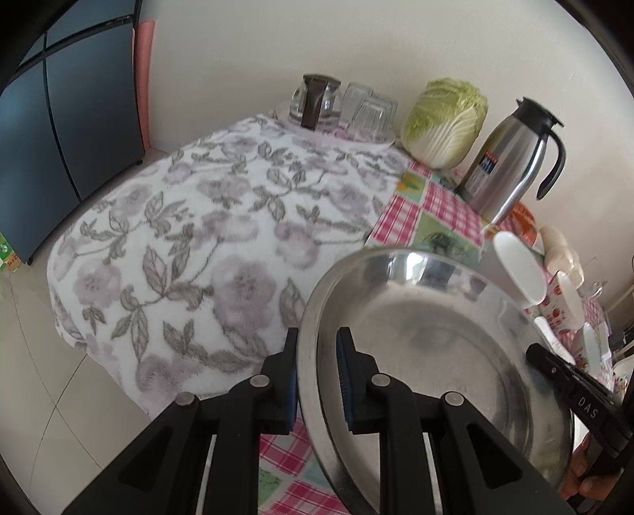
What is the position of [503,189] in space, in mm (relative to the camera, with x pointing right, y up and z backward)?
(356, 158, -340)

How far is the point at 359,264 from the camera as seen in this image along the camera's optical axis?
0.156m

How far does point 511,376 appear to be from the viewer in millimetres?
157

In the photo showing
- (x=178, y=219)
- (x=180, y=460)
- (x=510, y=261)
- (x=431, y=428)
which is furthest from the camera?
(x=510, y=261)

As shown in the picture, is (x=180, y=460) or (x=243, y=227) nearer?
(x=180, y=460)

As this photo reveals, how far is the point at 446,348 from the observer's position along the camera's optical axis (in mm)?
170

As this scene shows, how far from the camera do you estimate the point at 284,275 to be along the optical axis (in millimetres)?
228

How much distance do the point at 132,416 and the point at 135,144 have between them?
127.1 centimetres

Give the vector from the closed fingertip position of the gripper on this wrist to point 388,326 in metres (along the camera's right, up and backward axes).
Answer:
(0.052, -0.004, -0.036)

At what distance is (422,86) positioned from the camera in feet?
1.395

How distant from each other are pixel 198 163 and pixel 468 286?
0.380m

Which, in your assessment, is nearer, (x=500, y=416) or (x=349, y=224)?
(x=500, y=416)

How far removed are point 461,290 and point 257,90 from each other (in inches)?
31.99

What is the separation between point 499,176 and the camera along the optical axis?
331 mm

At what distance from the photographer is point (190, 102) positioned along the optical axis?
0.742 meters

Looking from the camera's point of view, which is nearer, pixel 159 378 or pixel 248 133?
pixel 159 378

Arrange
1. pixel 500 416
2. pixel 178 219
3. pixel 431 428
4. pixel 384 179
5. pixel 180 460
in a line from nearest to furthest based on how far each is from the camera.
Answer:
1. pixel 180 460
2. pixel 431 428
3. pixel 500 416
4. pixel 178 219
5. pixel 384 179

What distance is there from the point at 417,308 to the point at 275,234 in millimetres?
160

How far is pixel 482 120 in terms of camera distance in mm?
313

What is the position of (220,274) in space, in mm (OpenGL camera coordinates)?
(-89, -2, -213)

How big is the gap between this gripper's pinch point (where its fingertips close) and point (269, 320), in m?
0.079

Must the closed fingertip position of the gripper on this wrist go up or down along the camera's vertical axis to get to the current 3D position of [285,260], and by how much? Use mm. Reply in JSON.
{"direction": "up", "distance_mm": 46}

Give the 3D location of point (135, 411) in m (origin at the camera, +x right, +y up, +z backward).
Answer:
(-0.141, -0.108, -0.126)

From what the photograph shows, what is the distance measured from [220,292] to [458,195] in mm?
468

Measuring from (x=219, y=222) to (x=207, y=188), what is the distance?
6.9 centimetres

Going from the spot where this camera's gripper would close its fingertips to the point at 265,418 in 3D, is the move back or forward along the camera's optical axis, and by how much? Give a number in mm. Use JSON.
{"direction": "back", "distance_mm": 65}

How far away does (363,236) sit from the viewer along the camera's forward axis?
0.279m
